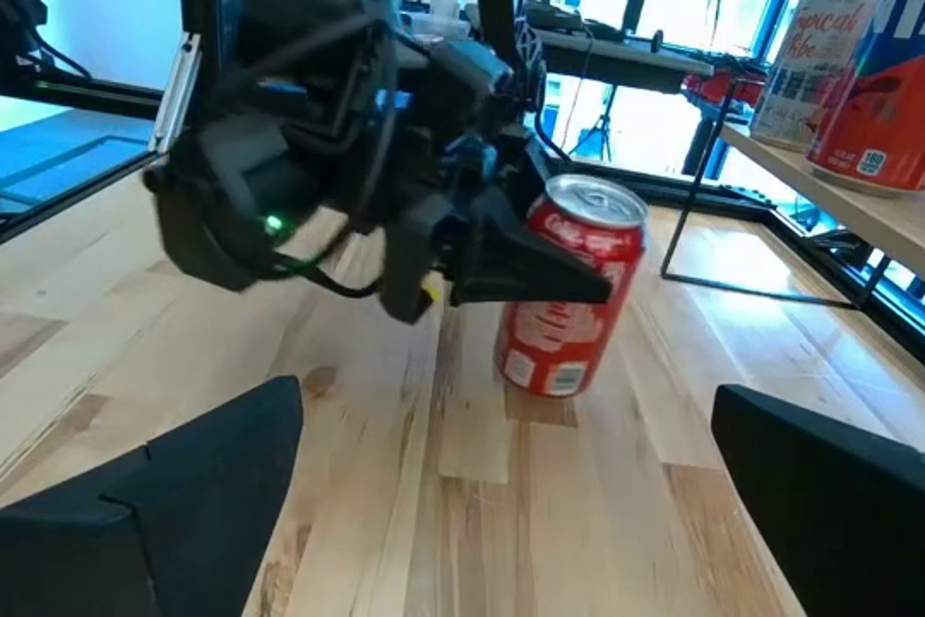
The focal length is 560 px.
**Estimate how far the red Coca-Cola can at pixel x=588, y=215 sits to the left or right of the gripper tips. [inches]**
Right by 2.0 inches.

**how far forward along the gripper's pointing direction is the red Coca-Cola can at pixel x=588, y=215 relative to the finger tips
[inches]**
7.4 inches.

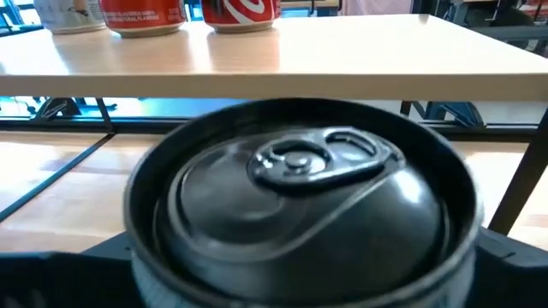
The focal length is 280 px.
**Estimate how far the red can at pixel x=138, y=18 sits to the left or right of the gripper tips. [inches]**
Left by 4.8 inches.

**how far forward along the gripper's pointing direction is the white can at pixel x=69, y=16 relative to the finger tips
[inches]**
7.4 inches.

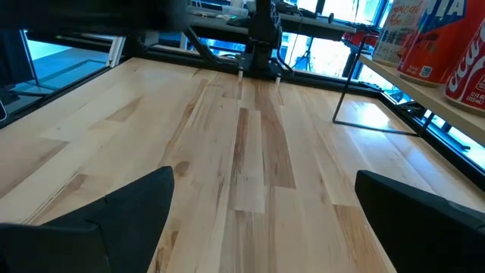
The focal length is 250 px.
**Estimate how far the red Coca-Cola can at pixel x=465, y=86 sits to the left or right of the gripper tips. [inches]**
Right by 8.0 inches.

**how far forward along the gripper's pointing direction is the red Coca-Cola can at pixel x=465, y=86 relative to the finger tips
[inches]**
5.7 inches.

